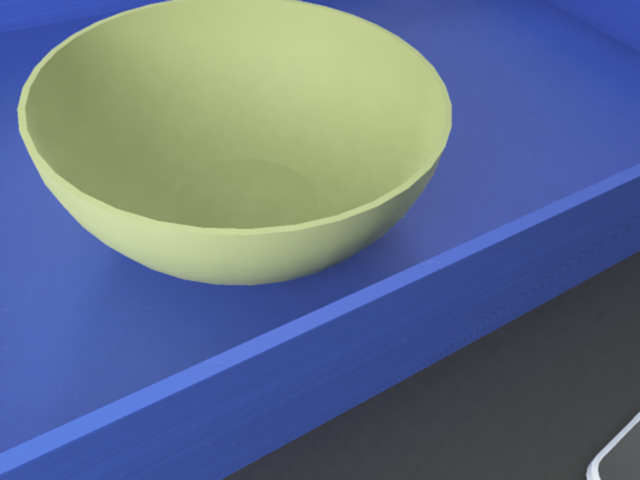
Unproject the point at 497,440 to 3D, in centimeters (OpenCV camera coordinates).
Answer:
(7.5, 8.5, 25.3)

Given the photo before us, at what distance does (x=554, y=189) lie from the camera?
0.368m

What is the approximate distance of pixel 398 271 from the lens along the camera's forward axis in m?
0.313

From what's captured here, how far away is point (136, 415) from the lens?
174 mm

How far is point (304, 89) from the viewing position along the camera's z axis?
0.369 metres

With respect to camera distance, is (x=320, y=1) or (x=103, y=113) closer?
(x=103, y=113)

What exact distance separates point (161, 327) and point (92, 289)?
0.043 meters

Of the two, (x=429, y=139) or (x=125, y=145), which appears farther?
(x=125, y=145)

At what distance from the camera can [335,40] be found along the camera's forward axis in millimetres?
353

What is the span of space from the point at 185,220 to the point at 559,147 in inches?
9.85

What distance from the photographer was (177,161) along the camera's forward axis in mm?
352

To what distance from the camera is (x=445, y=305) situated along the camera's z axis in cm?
24.2

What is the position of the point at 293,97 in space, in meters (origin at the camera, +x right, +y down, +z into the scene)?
(-0.016, -0.088, 0.371)

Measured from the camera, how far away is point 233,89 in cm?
37.1

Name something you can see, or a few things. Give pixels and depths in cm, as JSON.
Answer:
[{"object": "bowl", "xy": [235, 135], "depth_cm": 37.0}]

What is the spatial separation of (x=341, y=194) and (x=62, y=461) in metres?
0.211

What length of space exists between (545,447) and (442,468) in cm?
4.7

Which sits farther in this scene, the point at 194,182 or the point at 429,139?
the point at 194,182
